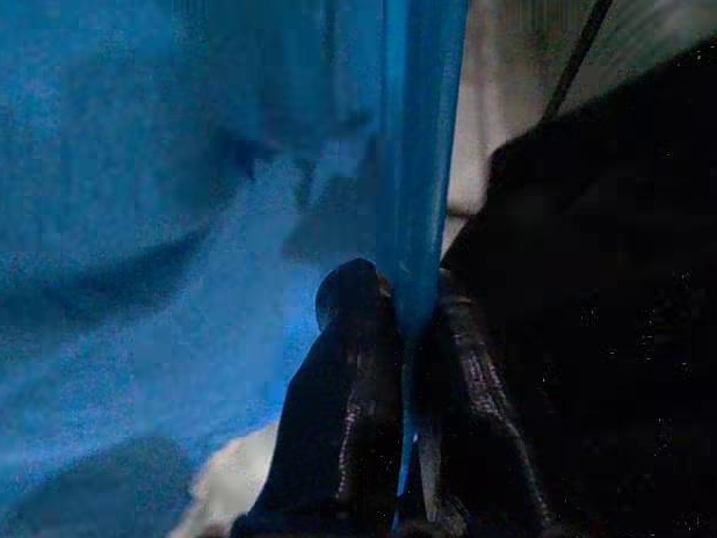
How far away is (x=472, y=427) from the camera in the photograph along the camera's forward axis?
6.3 centimetres

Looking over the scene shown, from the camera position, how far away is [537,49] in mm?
950

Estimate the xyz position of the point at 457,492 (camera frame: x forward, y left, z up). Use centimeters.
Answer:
(6.4, -1.3, -3.0)

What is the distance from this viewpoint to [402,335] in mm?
78

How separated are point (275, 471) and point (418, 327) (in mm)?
32

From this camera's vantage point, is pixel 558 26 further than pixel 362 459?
Yes

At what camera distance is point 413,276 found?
0.072m

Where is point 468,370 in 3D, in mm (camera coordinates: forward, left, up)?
(67, -15, -14)

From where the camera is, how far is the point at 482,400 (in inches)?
2.49

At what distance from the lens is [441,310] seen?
0.078 metres

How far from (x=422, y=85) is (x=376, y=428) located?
45 mm

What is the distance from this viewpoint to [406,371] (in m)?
0.082

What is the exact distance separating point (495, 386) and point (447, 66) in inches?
1.71

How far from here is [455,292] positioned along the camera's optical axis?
8.1 centimetres

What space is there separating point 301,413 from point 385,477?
1.4 centimetres

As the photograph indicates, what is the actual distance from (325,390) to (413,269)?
0.022 m

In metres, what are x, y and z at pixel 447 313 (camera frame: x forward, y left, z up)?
(0.076, -0.014, -0.007)

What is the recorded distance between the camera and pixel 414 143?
65mm

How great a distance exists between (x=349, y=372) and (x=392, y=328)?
0.046 ft
